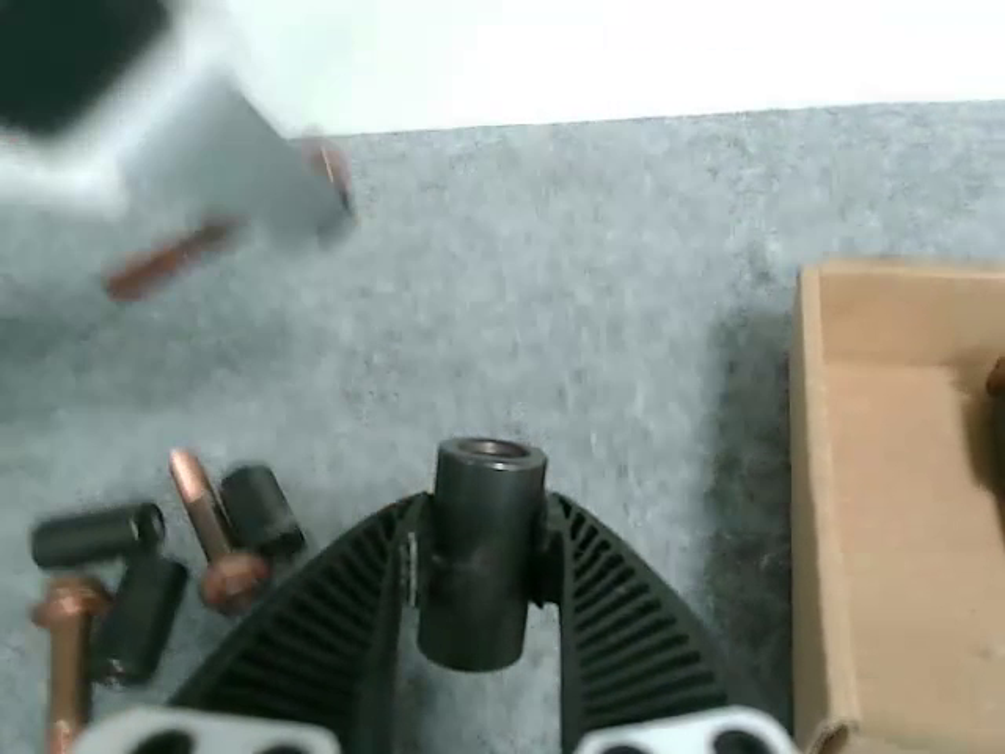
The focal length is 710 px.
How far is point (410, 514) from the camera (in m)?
0.12
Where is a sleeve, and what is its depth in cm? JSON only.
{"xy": [486, 486], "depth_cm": 11.6}
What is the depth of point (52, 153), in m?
0.11
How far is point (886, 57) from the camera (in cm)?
37.5
